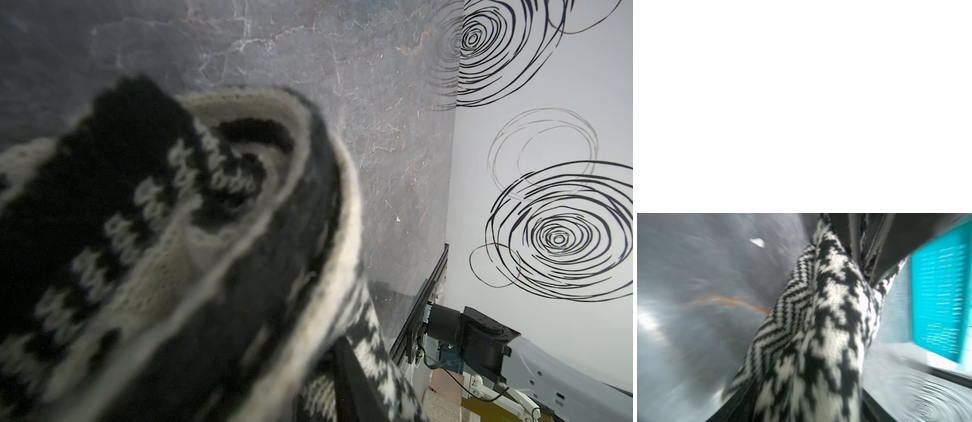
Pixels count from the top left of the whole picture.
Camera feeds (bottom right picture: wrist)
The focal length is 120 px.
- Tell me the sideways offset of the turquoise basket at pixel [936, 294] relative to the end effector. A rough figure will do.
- It comes to 36 centimetres right.
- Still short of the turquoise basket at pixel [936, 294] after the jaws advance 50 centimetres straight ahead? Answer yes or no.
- No
